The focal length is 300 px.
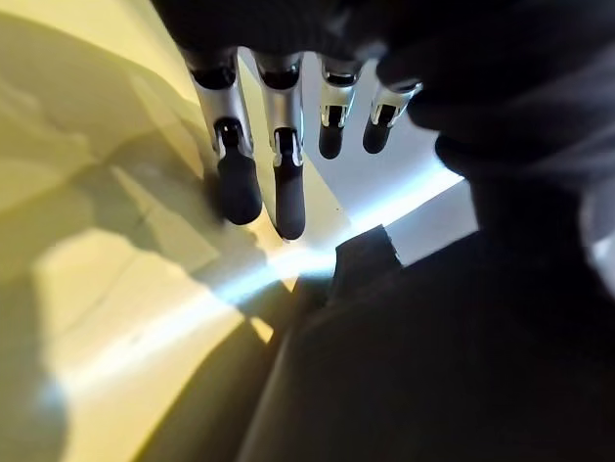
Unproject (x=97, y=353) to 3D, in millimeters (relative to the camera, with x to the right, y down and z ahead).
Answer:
(-40, 23, 58)

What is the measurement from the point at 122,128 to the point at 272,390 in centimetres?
8.7

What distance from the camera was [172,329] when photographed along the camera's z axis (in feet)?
0.240

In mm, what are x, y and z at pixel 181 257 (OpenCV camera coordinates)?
(-37, 8, 89)

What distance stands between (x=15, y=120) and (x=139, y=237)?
0.108 feet

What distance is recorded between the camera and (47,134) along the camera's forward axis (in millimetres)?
69

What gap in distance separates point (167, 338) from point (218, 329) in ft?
0.057

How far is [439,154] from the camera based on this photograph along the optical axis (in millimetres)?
61

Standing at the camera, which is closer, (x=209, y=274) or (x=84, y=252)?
(x=84, y=252)

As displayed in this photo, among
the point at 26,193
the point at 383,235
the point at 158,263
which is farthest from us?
the point at 383,235

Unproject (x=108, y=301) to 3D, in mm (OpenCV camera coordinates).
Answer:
(-42, 15, 64)

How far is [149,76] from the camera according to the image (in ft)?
0.388

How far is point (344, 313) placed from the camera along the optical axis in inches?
3.61

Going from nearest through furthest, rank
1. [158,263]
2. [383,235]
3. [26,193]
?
[26,193] → [158,263] → [383,235]

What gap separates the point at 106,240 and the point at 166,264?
1.7 centimetres

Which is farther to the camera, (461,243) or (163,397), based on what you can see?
(461,243)

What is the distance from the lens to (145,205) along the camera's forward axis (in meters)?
0.086

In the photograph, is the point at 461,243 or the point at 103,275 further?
the point at 461,243

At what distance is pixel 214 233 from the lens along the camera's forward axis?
10.8cm

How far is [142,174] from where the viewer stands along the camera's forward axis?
3.55 inches

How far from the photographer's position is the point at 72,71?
8.5 cm

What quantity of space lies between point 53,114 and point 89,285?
42 millimetres

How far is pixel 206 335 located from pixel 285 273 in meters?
0.057
